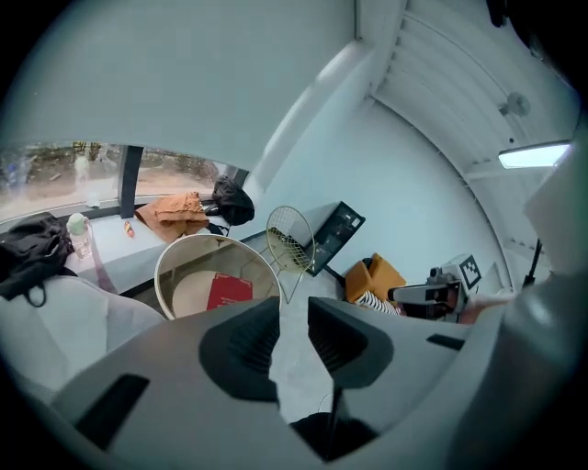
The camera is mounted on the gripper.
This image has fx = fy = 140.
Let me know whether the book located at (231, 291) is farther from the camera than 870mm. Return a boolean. False
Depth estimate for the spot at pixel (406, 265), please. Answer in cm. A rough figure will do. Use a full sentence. The spot at pixel (406, 265) lies at roughly 187cm from the camera.
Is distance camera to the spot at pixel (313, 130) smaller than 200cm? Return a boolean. True
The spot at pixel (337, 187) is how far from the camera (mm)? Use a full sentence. The spot at pixel (337, 187) lies at roughly 1921mm from the camera.
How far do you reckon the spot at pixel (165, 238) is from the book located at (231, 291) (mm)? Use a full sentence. The distance of the spot at pixel (165, 238) from the book located at (231, 291) is about 458mm.
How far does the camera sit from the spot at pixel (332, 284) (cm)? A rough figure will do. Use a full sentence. The z-distance from the camera to the spot at pixel (332, 284) is 200cm.
